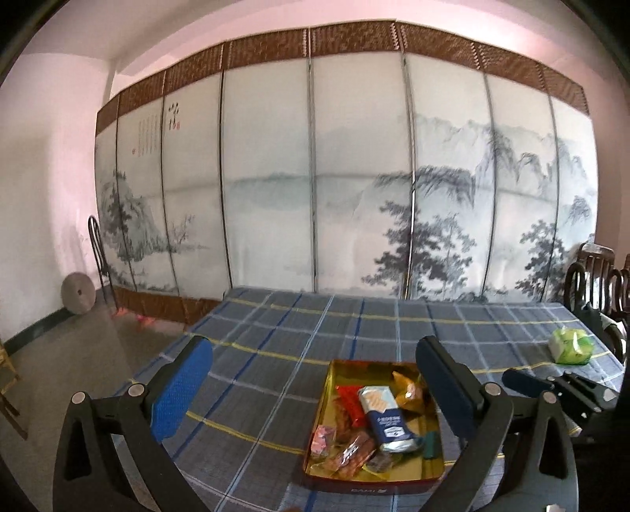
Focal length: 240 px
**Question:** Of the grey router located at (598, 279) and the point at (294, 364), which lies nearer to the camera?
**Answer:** grey router not visible

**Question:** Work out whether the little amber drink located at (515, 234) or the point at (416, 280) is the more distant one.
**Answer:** no little amber drink visible

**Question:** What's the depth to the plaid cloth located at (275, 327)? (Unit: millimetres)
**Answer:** 618

